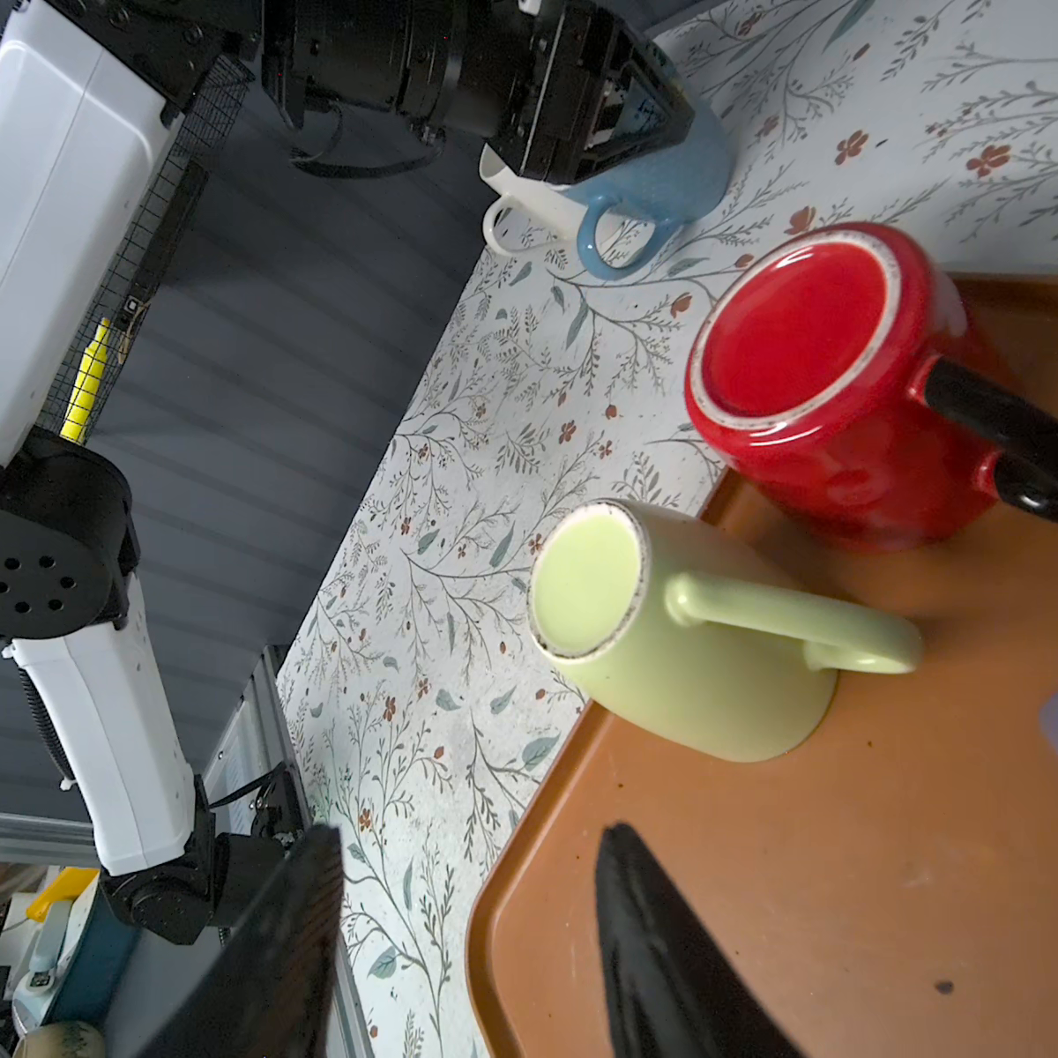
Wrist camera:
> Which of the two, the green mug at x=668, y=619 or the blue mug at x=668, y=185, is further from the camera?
the blue mug
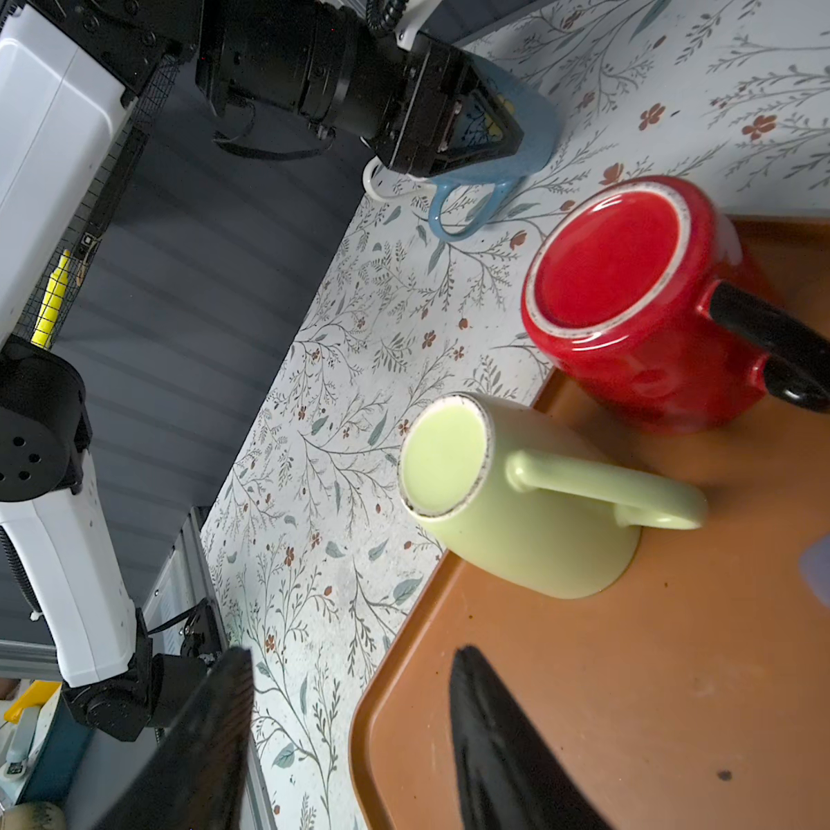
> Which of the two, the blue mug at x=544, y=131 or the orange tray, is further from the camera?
the blue mug
